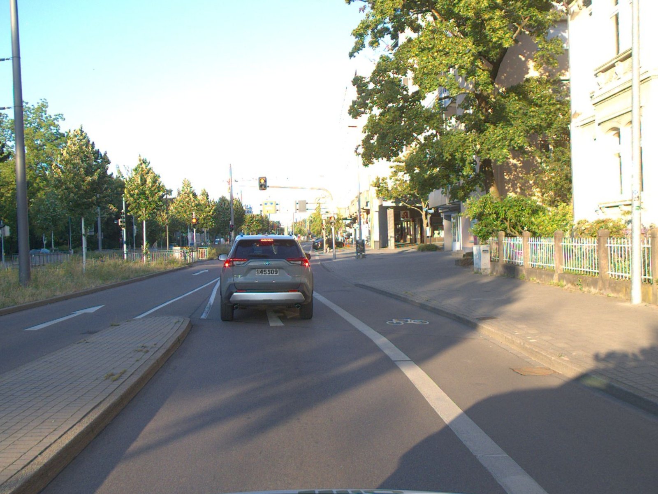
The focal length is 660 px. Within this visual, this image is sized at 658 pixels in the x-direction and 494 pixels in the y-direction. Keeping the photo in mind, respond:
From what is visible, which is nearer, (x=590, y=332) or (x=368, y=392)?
(x=368, y=392)

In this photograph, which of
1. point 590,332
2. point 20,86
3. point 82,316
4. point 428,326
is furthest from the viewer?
point 20,86

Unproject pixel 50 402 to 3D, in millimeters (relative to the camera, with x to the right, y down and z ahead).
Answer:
(-2516, 1337, 5962)

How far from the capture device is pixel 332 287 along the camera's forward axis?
22.6 m

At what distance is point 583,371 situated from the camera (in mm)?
7645

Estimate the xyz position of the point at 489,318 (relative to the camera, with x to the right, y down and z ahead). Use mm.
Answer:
(2884, 1215, 12031)

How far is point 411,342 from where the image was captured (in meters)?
10.1

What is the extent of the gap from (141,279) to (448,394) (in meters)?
22.6

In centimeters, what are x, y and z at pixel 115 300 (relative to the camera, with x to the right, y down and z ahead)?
(-600, 143, 1858)

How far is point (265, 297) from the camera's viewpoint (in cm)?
1224

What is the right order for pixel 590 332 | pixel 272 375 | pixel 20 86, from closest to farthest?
1. pixel 272 375
2. pixel 590 332
3. pixel 20 86

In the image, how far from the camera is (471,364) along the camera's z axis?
846cm

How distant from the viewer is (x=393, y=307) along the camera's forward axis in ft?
50.6

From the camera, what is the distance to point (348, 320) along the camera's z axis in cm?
1310

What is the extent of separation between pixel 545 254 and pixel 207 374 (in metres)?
12.9

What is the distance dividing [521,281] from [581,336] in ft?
31.3

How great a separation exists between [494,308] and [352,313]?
2977mm

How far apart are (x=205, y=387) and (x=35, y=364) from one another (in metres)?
2.41

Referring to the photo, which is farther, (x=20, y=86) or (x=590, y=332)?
(x=20, y=86)

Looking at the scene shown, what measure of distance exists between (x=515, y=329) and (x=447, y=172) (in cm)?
1735

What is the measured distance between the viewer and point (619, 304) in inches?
486

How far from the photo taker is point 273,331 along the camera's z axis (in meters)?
11.8
